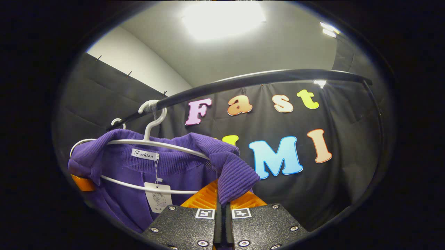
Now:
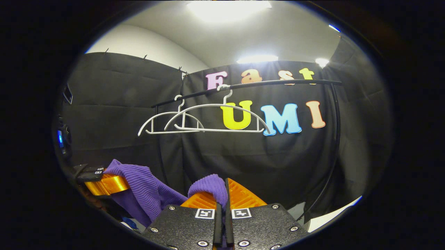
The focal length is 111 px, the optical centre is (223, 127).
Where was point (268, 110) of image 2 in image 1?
[258, 148]
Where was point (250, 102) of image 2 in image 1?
[236, 137]
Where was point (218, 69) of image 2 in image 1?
[203, 97]
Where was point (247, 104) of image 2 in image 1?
[232, 140]
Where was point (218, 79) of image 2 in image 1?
[201, 108]
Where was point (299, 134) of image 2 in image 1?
[299, 174]
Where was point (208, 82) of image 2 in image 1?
[190, 111]
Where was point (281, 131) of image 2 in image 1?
[275, 173]
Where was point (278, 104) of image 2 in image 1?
[272, 139]
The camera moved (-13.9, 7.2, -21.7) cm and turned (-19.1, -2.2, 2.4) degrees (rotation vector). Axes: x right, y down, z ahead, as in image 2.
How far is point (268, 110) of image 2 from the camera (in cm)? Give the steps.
In image 1: (258, 148)
Lens distortion: small
Corrected for the turn = (258, 148) rotated by (19.1, 2.2, -2.4) degrees = (263, 109)
Shift in x = 263 − 268 = -5 px, too small to triangulate
Depth by eye ≈ 95.2 cm
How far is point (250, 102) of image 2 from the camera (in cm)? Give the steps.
In image 1: (236, 137)
Lens distortion: too large to triangulate
Depth by eye ≈ 103.1 cm
